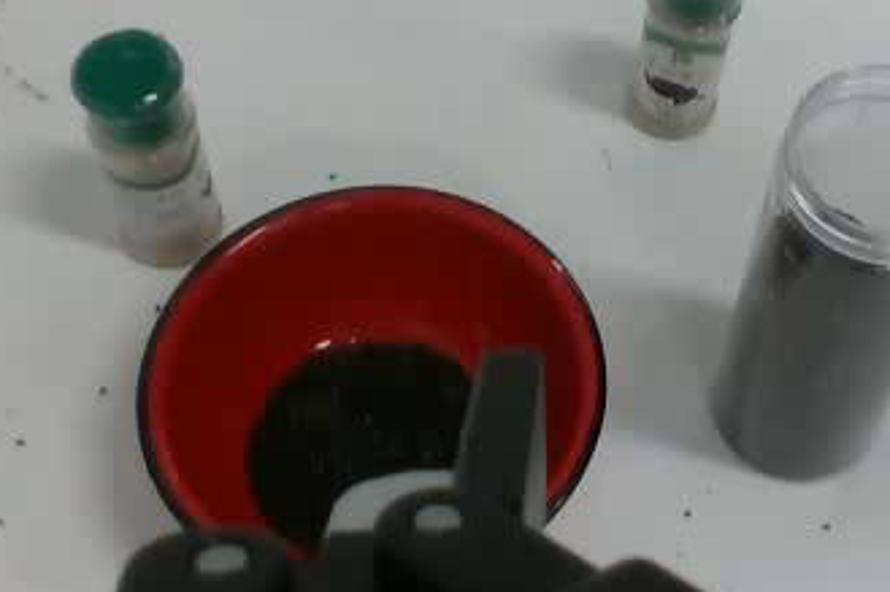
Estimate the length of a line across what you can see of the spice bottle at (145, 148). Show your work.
Actual size ≈ 3.4 cm
Opposite edges: (101, 163), (197, 132)
Size in the image = √((197 - 101)² + (163 - 132)²) = 101 px
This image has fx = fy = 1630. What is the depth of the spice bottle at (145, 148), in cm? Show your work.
Distance from the camera = focal length × actual size / size in the image = 1630 × 3.4 / 101 = 54.9 cm
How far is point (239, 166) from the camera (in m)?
0.666
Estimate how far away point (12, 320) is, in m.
0.621
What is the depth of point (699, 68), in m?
0.651
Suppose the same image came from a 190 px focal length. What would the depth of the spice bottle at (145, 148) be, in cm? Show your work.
Distance from the camera = focal length × actual size / size in the image = 190 × 3.4 / 101 = 6.4 cm
